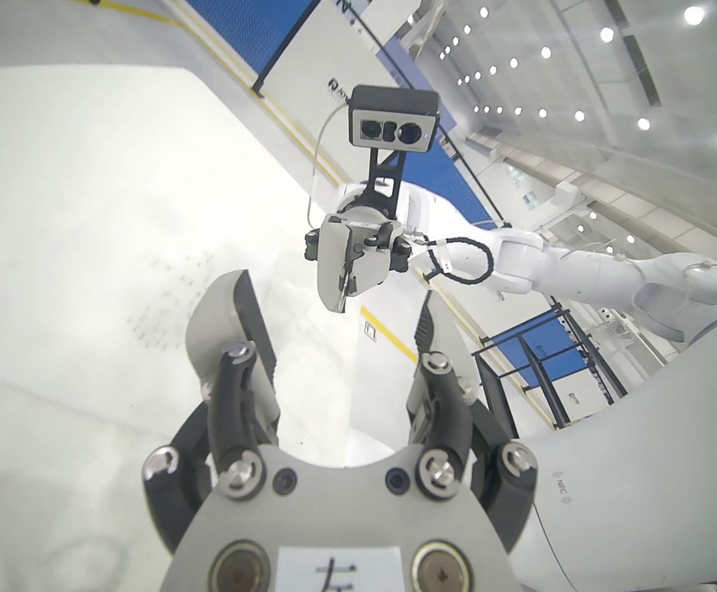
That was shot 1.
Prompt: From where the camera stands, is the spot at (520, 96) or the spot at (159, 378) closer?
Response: spot at (159, 378)

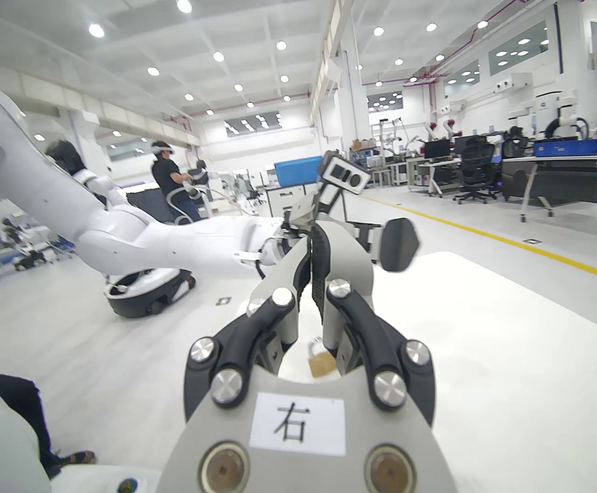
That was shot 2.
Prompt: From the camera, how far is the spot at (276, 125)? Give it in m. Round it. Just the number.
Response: 6.6

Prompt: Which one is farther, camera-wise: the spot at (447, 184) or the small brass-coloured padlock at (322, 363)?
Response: spot at (447, 184)

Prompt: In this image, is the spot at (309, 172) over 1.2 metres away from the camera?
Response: Yes.

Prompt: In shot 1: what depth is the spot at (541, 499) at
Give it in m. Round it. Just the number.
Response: 0.3

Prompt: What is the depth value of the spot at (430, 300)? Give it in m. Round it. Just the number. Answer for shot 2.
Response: 0.4

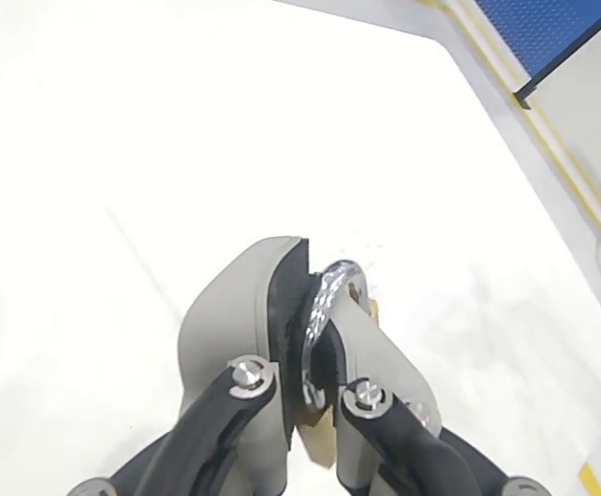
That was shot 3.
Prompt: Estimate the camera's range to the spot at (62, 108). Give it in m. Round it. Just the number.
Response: 0.3

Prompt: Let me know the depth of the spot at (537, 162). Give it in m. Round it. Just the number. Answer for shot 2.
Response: 2.3

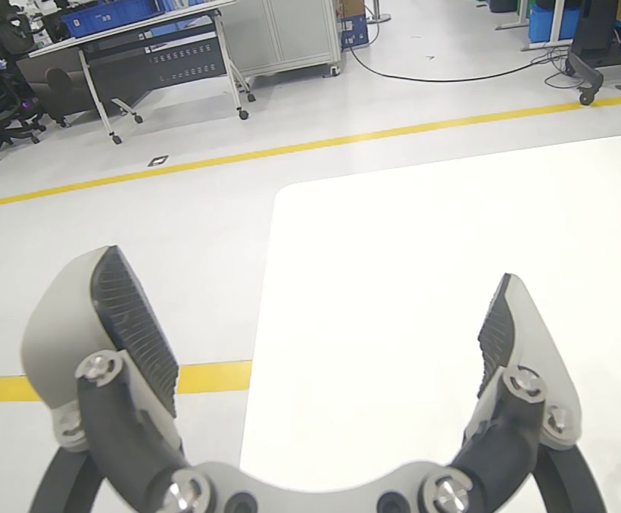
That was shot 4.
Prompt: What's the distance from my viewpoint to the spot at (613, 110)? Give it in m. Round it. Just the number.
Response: 1.8

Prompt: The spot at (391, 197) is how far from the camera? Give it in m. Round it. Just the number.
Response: 0.5

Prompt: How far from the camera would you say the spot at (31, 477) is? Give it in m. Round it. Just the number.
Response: 1.1

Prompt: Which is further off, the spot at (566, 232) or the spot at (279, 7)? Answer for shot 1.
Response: spot at (566, 232)

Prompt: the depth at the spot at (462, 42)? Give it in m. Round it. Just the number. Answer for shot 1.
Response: 5.2

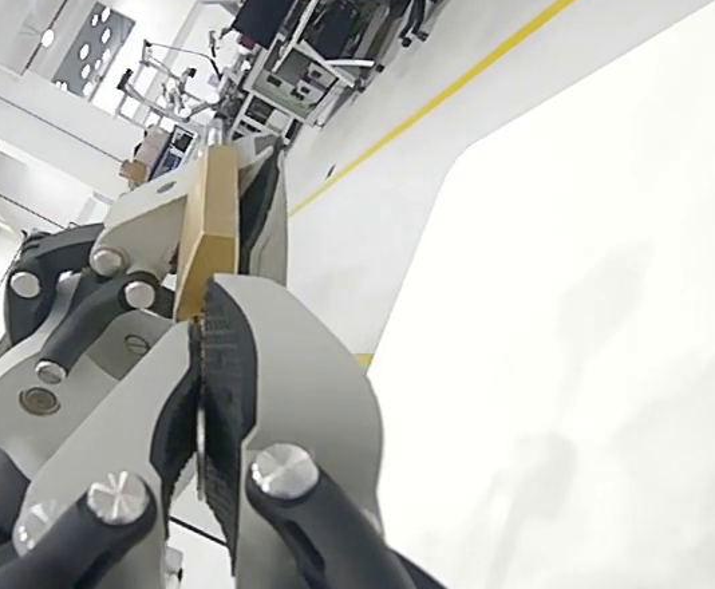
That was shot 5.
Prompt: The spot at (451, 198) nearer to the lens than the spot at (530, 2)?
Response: Yes.

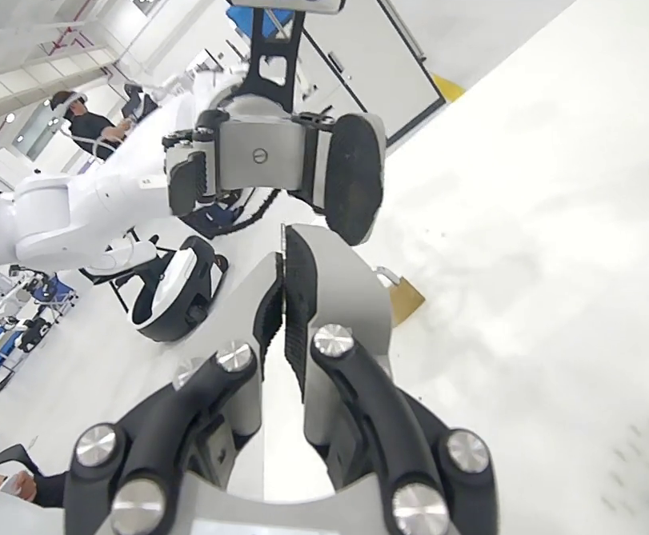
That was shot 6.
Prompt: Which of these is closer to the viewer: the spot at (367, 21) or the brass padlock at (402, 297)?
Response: brass padlock at (402, 297)

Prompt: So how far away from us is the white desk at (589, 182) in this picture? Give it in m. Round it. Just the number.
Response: 0.3

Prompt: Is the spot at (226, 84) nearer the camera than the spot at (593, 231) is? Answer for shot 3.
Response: Yes.

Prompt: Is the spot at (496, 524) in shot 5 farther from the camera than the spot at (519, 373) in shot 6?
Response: Yes.

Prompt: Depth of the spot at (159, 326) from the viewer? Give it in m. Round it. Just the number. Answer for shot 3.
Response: 0.3

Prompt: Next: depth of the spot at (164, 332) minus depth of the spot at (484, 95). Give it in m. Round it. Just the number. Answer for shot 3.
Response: -2.5

